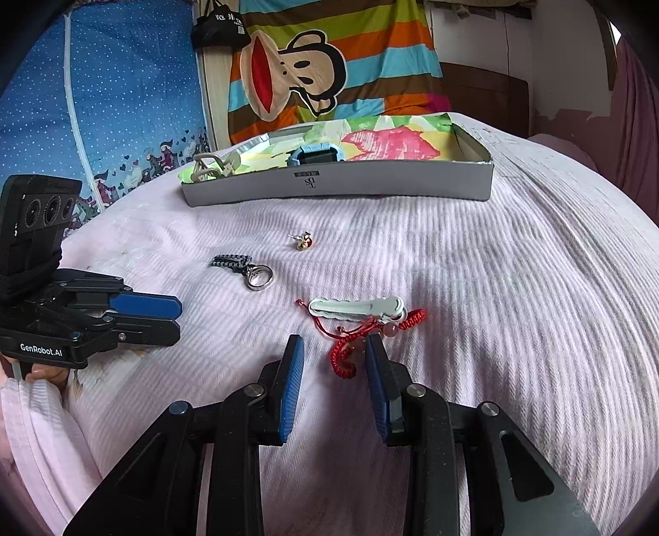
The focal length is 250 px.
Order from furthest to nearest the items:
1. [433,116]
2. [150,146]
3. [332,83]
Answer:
1. [332,83]
2. [150,146]
3. [433,116]

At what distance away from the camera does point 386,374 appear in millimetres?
86

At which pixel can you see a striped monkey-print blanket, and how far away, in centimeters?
(312, 62), 114.1 centimeters

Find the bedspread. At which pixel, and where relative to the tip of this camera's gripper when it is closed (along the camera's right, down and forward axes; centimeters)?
(514,309), offset (8.5, -2.2, -3.4)

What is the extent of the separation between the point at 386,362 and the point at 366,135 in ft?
1.214

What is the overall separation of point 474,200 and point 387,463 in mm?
201

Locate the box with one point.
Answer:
(338,183)

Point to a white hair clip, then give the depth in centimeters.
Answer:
(356, 308), 14.0 centimeters

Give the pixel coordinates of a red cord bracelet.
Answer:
(346, 354)

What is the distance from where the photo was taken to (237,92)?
1.163 meters

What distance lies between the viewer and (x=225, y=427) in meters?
0.058

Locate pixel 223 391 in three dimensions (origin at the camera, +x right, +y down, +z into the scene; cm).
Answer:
(-5.4, 5.6, 10.9)

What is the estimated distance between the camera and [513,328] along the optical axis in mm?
88

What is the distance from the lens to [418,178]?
0.186 metres

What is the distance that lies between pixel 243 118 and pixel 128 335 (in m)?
1.560

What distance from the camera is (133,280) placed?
0.564ft

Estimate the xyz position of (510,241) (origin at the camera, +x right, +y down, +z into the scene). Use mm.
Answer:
(120, -25, 138)

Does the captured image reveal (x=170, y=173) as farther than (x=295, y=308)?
Yes

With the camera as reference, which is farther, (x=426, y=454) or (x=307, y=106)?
(x=307, y=106)

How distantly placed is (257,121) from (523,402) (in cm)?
158.9

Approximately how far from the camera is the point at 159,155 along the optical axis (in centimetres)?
81.8

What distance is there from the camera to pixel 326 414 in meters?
0.098
